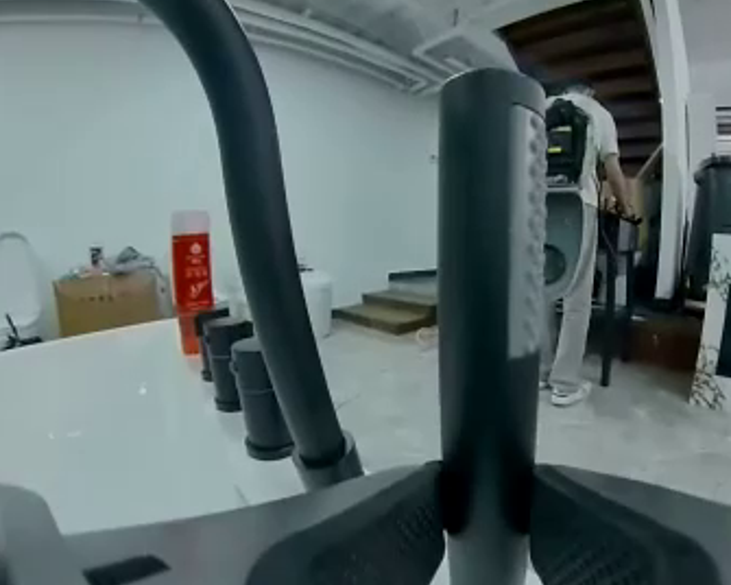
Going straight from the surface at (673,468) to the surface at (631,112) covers 3.72 m.
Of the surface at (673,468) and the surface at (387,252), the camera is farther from the surface at (387,252).
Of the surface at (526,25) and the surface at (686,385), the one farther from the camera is the surface at (526,25).
